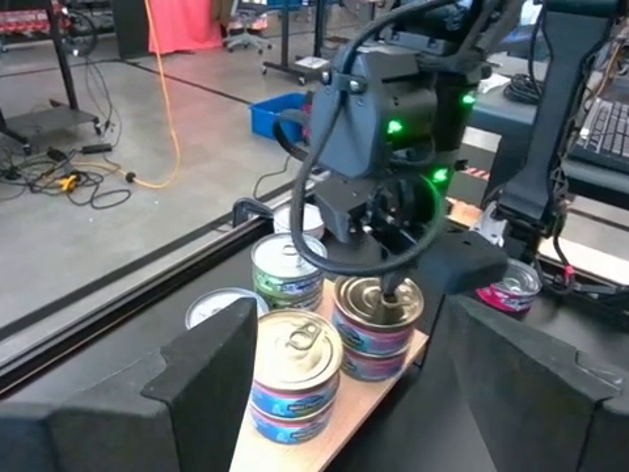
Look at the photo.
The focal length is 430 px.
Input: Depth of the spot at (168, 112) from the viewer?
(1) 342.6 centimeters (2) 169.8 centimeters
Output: 1
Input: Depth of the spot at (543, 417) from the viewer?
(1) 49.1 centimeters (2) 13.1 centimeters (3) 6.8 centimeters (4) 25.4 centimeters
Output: 3
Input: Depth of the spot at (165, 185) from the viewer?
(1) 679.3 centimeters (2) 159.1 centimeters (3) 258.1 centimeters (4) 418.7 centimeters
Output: 3
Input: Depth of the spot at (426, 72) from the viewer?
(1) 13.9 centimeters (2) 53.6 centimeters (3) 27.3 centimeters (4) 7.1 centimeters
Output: 3
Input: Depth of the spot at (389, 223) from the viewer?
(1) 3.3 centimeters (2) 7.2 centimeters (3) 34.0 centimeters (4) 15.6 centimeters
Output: 3
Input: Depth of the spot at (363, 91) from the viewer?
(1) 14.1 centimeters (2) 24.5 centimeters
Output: 2
